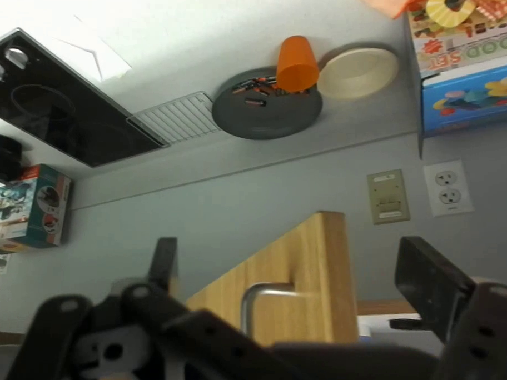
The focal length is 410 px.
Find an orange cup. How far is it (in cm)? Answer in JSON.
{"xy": [297, 64], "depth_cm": 73.3}
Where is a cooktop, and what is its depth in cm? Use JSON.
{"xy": [50, 105], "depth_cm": 99.7}
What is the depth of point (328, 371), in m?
0.09
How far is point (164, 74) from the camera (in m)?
0.88
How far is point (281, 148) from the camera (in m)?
1.06
